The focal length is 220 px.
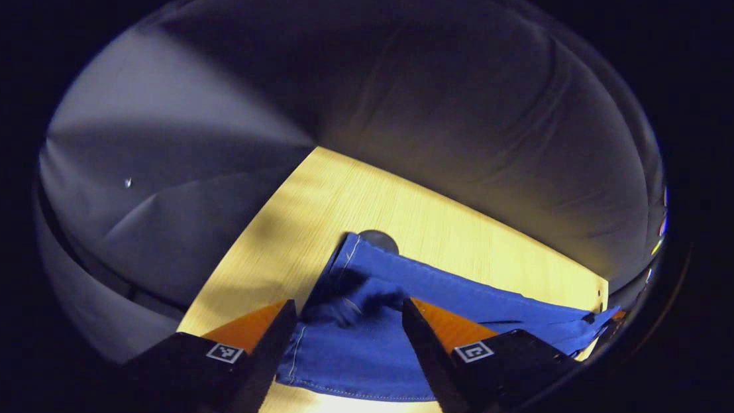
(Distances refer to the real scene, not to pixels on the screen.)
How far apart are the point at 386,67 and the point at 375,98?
4.0 centimetres

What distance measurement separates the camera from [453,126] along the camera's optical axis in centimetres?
17.6

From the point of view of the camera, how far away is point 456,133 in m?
0.183

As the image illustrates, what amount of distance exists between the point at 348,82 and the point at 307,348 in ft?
0.942

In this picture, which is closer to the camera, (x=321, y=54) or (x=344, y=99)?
(x=321, y=54)

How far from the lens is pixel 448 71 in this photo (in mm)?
119

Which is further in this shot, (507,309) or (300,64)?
(507,309)

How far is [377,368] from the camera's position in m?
0.159

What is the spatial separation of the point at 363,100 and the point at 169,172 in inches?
12.03

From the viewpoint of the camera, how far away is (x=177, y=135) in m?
0.184

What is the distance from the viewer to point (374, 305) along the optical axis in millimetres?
199

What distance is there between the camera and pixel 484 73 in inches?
4.20

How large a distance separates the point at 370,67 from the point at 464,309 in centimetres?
29.9

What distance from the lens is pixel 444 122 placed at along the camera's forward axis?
176mm

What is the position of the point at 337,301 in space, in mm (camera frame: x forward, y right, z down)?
(191, -28, 107)

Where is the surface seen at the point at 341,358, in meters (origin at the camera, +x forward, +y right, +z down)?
(0.159, -0.021, 0.172)

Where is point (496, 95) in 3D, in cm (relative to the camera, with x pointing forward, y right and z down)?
(12.2, 10.4, -9.8)

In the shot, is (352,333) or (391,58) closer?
(391,58)

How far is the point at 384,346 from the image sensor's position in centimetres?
17.6

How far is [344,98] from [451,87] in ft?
0.328

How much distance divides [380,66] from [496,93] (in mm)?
94
